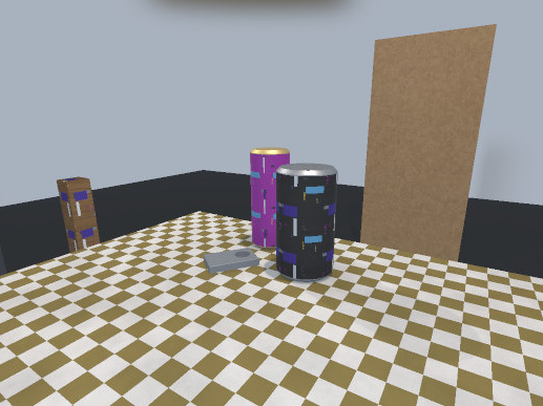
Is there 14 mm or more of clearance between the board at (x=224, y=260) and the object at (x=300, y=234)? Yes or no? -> Yes.
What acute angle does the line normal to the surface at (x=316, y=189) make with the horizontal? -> 0 degrees.
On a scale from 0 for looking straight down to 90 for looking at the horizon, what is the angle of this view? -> 75 degrees.
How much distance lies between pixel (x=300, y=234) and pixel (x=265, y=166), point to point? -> 115 mm.
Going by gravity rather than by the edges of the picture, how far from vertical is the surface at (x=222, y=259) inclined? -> 88 degrees.
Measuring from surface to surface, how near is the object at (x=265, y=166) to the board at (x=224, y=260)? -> 18 mm.
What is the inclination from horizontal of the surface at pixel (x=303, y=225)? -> 90 degrees.
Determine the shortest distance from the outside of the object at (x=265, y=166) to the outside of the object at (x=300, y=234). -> 34 mm.
